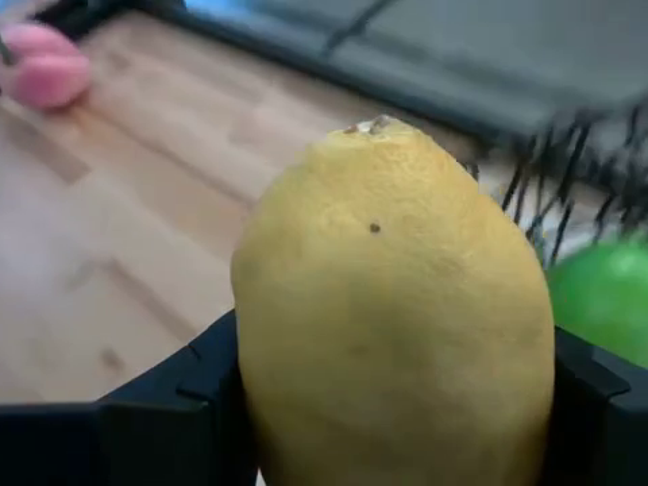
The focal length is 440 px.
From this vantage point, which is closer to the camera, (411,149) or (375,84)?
(411,149)

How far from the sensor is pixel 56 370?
0.295 meters

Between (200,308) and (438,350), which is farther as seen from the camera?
(200,308)

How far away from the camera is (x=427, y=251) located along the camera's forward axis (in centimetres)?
6.2

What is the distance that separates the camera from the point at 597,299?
162 millimetres

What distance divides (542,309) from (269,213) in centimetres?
4.6

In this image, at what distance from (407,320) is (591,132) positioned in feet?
1.108

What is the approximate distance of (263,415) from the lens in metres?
0.070

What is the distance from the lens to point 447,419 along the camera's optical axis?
0.061m

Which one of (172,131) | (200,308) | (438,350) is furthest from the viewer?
(172,131)

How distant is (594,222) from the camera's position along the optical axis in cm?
27.8

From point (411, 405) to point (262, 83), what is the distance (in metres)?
0.421

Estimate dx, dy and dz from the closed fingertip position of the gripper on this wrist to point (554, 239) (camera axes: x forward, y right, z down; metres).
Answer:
(0.166, 0.131, -0.021)

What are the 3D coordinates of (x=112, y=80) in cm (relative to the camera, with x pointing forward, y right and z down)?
(48.6, -22.7, -17.5)

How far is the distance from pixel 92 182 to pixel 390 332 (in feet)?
1.321

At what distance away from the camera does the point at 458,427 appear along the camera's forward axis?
0.061m

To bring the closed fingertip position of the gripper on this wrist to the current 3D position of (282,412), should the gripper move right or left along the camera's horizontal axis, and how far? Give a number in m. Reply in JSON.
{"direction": "left", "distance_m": 0.022}

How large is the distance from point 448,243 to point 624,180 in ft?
0.947

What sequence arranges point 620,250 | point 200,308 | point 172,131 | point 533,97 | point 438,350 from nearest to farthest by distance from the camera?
point 438,350, point 620,250, point 200,308, point 533,97, point 172,131

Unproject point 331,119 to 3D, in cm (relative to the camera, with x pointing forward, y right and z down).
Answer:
(38.5, 0.7, -10.7)

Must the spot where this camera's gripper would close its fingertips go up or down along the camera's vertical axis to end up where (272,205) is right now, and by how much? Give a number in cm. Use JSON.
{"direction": "up", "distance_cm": 2.5}

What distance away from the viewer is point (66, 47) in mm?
448

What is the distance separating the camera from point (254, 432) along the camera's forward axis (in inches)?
2.97

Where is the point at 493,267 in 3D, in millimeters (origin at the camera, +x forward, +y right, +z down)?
(64, 25, 4)

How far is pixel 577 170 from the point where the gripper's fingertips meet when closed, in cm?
25.0

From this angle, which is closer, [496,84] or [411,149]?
[411,149]
